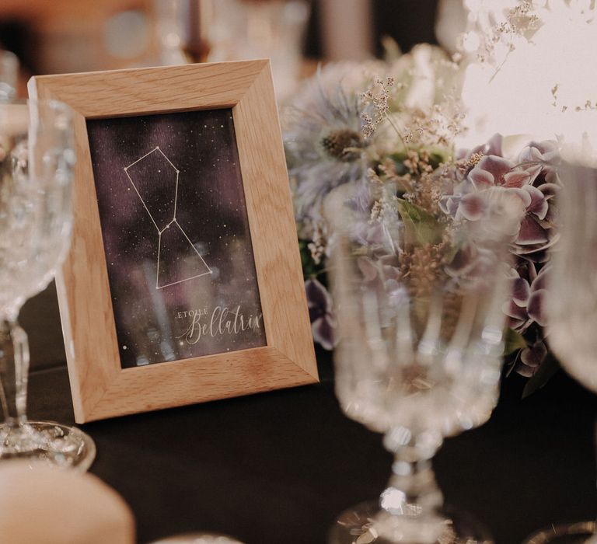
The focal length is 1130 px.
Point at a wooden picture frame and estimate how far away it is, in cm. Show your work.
Pixel: (265, 237)
Edge pixels: (181, 66), (184, 402)
Apparent size = √((184 − 181)² + (402 − 66)²) = 336 px
Actual size ≈ 19.1 cm
Depth = focal length × actual size / apparent size = 1130 × 19.1 / 336 = 64.2 cm
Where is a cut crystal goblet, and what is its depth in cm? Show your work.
Pixel: (420, 356)
Edge pixels: (401, 542), (429, 225)
Apparent size = √((429 − 401)² + (542 − 225)²) = 318 px
Actual size ≈ 14.6 cm
Depth = focal length × actual size / apparent size = 1130 × 14.6 / 318 = 51.9 cm
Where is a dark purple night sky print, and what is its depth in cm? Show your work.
Pixel: (176, 235)
Edge pixels: (155, 116), (194, 356)
Apparent size = √((194 − 155)² + (356 − 116)²) = 243 px
Actual size ≈ 13.9 cm
Depth = focal length × actual size / apparent size = 1130 × 13.9 / 243 = 64.6 cm
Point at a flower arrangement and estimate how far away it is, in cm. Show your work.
Pixel: (417, 185)
Edge pixels: (305, 92), (545, 292)
Apparent size = √((545 − 305)² + (292 − 92)²) = 312 px
Actual size ≈ 19.5 cm
Depth = focal length × actual size / apparent size = 1130 × 19.5 / 312 = 70.6 cm
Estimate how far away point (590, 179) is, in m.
0.507
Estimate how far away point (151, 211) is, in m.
0.642
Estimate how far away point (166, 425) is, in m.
0.616
